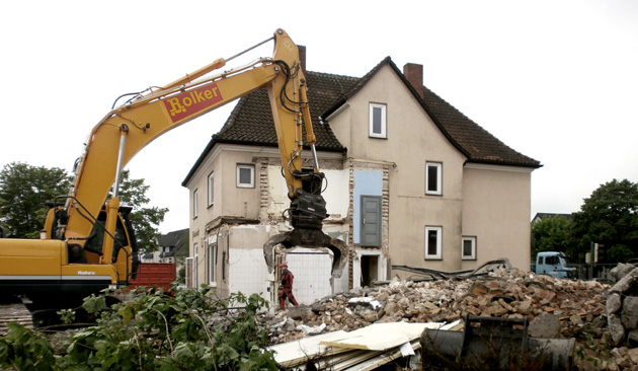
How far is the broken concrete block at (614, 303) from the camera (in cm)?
836.7
